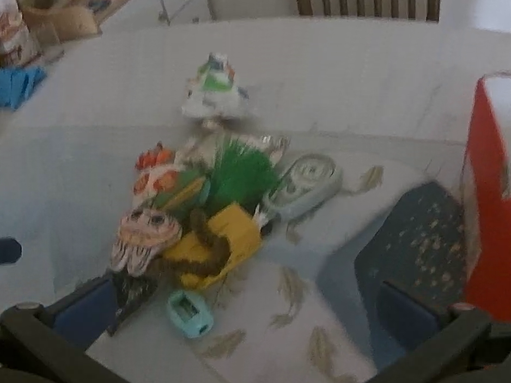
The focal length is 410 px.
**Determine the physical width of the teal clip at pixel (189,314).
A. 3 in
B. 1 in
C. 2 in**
B. 1 in

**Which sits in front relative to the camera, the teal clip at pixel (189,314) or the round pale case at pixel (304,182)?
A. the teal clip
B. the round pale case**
A. the teal clip

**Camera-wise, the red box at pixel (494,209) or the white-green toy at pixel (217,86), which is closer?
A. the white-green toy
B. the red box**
B. the red box

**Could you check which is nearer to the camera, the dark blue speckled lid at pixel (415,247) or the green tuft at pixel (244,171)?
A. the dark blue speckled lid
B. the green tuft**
A. the dark blue speckled lid

